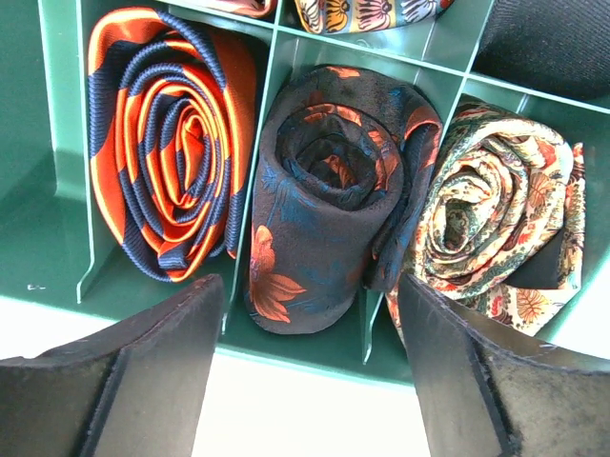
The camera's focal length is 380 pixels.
[INFO] further back: the cream paisley coil at (496, 219) or pixel (580, 96): The cream paisley coil at (496, 219).
[INFO] the green tray at (57, 228) z distance from camera: 0.18 metres.
[INFO] pixel (215, 437) vs pixel (385, 33) closest: Pixel (385, 33).
[INFO] pixel (33, 188) minus pixel (397, 102) depth: 0.07 metres.
[INFO] depth to pixel (289, 314): 0.14 metres.
[INFO] depth reading for pixel (346, 353): 0.16 metres.
[INFO] 3D distance between the green tray at (57, 228) and the cream paisley coil at (496, 219): 0.20 metres.
[INFO] distance from pixel (289, 314) to pixel (385, 33): 0.13 metres.
